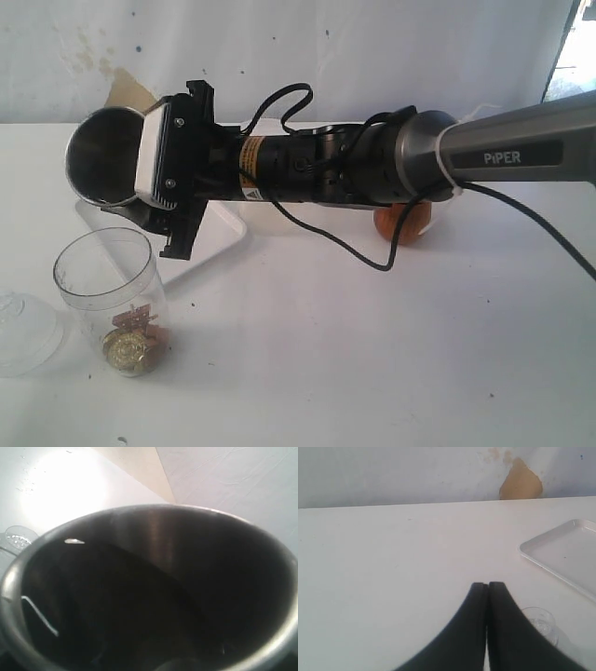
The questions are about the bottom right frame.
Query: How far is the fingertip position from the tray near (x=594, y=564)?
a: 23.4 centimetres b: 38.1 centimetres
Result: b: 38.1 centimetres
